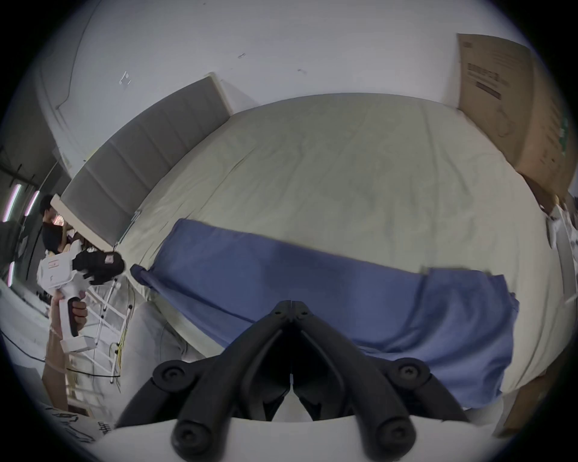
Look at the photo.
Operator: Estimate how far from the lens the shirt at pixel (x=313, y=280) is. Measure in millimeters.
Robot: Depth: 213 millimeters.
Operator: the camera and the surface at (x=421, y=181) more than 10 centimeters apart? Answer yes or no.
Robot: yes
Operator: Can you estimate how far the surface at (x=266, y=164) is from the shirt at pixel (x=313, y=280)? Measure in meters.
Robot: Looks like 0.319 meters.
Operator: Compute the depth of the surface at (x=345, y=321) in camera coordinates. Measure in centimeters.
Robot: Roughly 17.3 centimeters from the viewpoint.
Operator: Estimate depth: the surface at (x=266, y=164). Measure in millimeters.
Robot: 410 millimeters or so.
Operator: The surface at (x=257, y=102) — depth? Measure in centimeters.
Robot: Its depth is about 92.4 centimeters.
